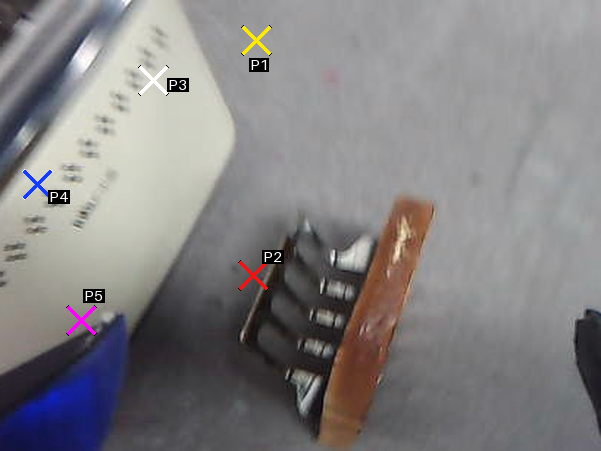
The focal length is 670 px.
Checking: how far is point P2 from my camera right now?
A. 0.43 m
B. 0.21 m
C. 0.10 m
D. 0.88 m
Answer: A
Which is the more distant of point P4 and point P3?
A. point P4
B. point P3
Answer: B
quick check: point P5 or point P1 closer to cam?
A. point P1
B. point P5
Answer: B
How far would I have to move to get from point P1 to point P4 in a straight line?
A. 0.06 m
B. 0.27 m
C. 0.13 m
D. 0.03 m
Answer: B
